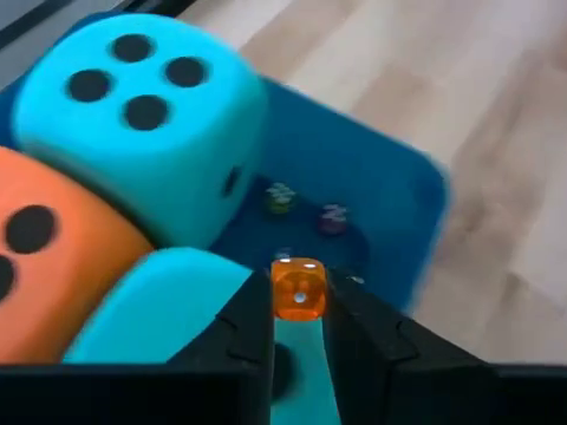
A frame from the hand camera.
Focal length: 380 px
Prompt: What's the actual width across the big teal die at (138, 116), in cm? Number only.
Response: 10.1

Prompt: Depth of the big teal die at (138, 116) from the viewer, in cm? Number only.
Response: 13.4

